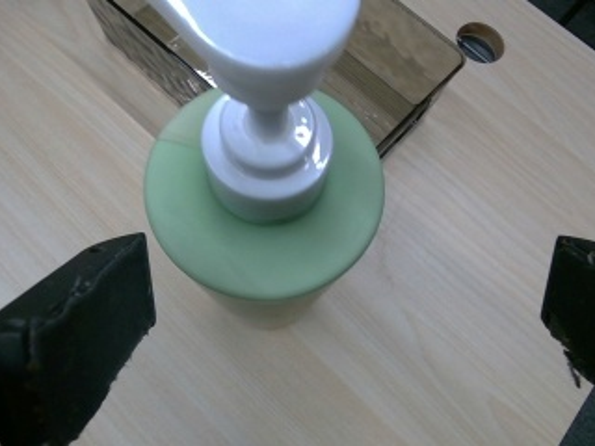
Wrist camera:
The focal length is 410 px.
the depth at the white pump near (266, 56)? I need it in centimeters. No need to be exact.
Around 5 centimeters
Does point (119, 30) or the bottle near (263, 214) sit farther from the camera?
Point (119, 30)
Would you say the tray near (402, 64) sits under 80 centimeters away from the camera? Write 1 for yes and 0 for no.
1
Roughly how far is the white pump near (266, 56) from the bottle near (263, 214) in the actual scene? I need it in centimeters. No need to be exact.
Around 6 centimeters
